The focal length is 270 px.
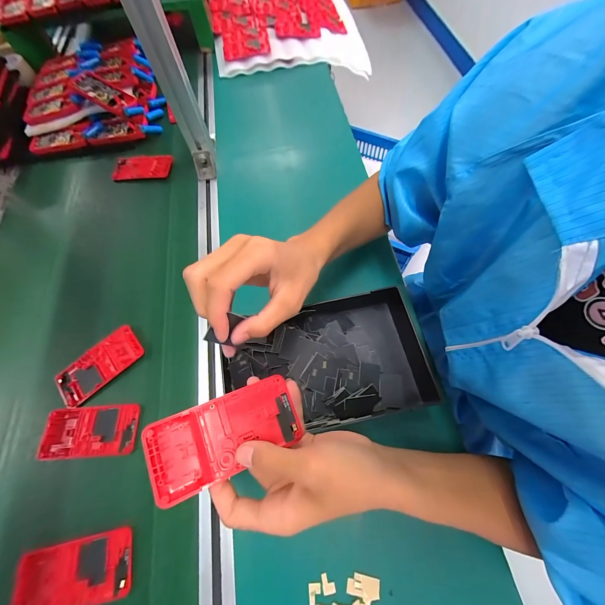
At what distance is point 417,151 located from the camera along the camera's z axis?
302 mm

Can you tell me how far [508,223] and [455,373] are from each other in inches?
6.35

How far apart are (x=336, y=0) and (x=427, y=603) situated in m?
1.39

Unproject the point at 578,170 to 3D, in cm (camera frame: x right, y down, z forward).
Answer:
(17.4, -8.3, 17.0)

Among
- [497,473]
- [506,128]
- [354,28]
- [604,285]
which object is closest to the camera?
[604,285]

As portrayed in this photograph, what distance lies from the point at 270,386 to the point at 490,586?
344 mm

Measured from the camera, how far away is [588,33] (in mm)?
182

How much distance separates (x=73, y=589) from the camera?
0.30 meters

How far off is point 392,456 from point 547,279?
0.19 m

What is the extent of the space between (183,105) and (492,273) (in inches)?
20.98

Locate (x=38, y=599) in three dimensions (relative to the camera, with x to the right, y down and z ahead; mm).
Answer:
(-287, 324, 295)

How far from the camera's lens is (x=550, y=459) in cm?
23.6

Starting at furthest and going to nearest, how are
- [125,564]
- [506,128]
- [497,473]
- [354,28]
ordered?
[354,28]
[125,564]
[497,473]
[506,128]

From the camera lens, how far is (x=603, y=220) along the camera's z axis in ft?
0.53

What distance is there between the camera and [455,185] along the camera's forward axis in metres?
0.26

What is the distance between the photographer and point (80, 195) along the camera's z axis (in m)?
0.58

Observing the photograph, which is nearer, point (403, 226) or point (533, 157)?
point (533, 157)

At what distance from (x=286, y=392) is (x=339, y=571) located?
0.746 feet

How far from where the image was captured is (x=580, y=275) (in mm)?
172

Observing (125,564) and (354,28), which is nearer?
(125,564)

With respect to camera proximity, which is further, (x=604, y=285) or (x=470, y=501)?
(x=470, y=501)

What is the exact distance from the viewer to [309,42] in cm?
71.5

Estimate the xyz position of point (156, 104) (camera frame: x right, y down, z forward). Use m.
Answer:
(-0.348, -0.474, 0.646)
